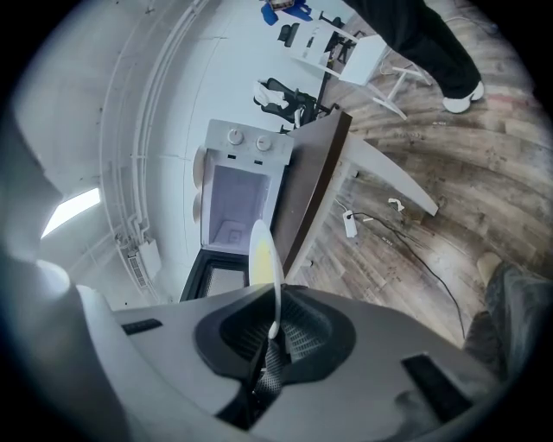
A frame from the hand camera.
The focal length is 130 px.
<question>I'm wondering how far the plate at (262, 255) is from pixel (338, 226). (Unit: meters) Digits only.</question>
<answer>1.167</answer>
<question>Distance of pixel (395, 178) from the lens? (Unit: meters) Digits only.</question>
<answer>0.263</answer>
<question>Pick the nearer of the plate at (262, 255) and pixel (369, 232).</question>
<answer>plate at (262, 255)</answer>
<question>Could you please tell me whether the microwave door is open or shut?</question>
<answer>The microwave door is open.</answer>
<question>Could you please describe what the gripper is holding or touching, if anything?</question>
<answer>The gripper is holding a thin, pale disc that looks like a plate, seen nearly edge-on.</answer>
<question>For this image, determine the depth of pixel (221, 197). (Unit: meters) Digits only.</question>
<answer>0.591</answer>
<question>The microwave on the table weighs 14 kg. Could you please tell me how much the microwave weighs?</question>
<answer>14 kg</answer>
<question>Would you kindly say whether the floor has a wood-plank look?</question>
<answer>Yes, it does.</answer>
